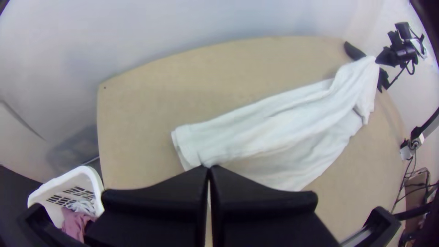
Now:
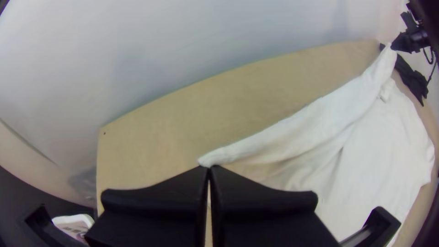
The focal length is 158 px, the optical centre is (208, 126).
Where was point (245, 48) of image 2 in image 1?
[232, 28]
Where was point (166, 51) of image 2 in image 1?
[174, 21]
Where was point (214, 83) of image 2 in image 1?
[207, 50]
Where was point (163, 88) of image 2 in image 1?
[164, 50]
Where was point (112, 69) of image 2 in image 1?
[126, 27]
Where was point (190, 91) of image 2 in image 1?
[189, 54]
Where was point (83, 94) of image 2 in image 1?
[91, 49]
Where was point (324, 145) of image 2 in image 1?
[292, 95]
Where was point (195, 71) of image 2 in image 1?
[192, 40]
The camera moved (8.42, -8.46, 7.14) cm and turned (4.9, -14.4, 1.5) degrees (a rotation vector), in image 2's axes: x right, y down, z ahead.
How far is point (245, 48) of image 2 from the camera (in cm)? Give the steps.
Match in image 1: (232, 28)
Lens distortion: too large to triangulate
Depth by eye ~ 35.2 cm
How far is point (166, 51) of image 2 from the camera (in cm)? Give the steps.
Match in image 1: (174, 21)
Lens distortion: too large to triangulate
Depth by eye ~ 30.1 cm
